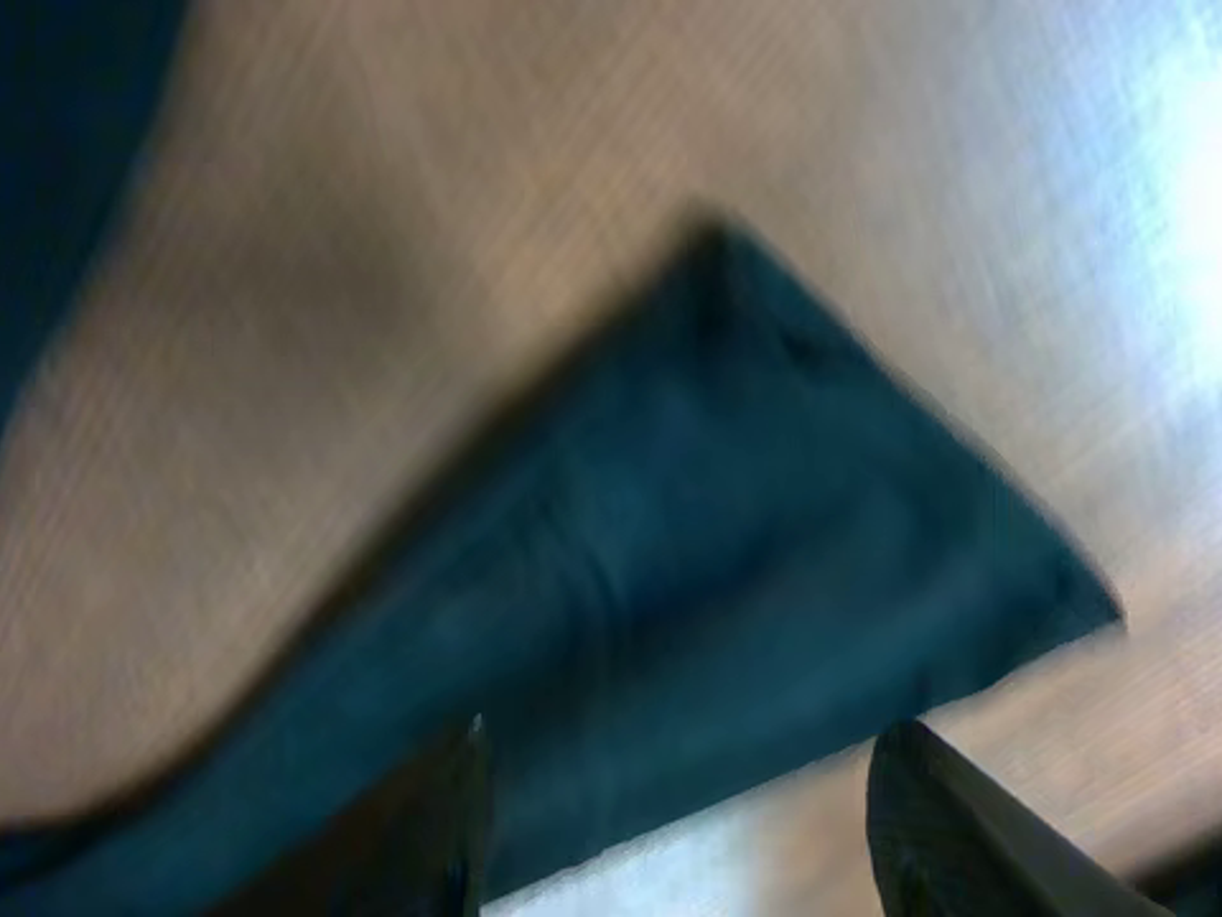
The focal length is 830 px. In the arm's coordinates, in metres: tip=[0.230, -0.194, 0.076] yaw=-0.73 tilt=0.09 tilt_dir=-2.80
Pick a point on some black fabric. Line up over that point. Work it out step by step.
Black fabric: at (16, 85)
Going straight down, the gripper lands at: (701, 420)
Gap right in the image ≈ -0.120 m
Gap up in the image ≈ 0.063 m
Image right, in the arm's axes = (cos(yaw), sin(yaw)) = (cos(-0.73), sin(-0.73)) = (0.745, -0.667)
Image up, in the arm's axes = (-sin(yaw), cos(yaw)) = (0.667, 0.745)
Move = gap right * image right + gap up * image up = -0.120 * (0.745, -0.667) + 0.063 * (0.667, 0.745) = (-0.047, 0.127) m
New position = tip + move = (0.230, -0.194) + (-0.047, 0.127) = (0.183, -0.067) m
Length of the move = sqrt((-0.047)^2 + 0.127^2) = 0.135 m
Lined up already (within 0.02 m)? 0.135 >= 0.02, so no
